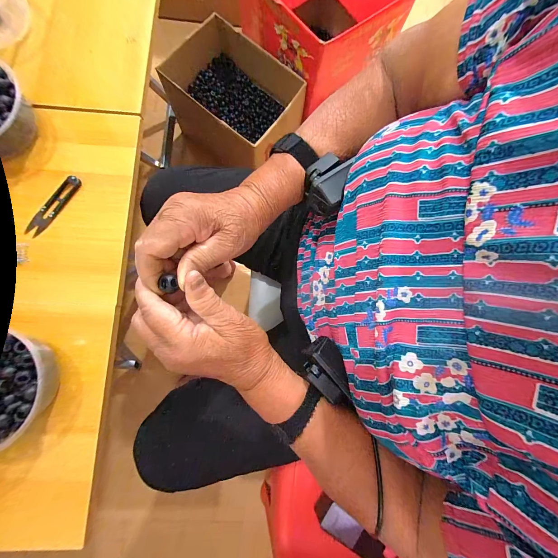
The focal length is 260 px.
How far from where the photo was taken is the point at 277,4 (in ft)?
2.079

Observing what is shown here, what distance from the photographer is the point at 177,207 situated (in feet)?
0.659

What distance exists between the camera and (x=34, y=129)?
1.263 ft

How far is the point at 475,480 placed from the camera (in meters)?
0.137

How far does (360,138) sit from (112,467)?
97.9cm

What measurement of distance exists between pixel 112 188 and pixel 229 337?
0.325m

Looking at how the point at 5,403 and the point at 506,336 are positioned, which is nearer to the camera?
the point at 506,336

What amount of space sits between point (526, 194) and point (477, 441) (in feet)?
0.451

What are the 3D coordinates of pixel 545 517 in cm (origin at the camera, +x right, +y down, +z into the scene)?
(12.2, 11.0, 11.8)

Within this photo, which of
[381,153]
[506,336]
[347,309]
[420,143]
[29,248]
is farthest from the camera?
[29,248]

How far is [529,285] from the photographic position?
125 millimetres

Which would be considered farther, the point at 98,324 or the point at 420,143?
the point at 98,324

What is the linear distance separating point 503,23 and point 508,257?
13.9 centimetres

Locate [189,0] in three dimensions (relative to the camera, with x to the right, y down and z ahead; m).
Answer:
(-0.325, -1.010, 0.928)

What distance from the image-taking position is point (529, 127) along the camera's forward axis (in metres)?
0.118

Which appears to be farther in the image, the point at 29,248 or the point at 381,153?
the point at 29,248

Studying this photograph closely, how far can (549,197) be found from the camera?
11.8 centimetres

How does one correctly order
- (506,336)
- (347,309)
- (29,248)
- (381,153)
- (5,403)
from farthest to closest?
(29,248)
(5,403)
(347,309)
(381,153)
(506,336)

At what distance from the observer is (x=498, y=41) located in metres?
0.154

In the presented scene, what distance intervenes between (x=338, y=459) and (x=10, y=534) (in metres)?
0.411

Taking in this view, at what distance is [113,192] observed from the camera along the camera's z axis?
1.247ft

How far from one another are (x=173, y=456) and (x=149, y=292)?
0.951 feet

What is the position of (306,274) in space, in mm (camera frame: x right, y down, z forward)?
(32, -6, 298)
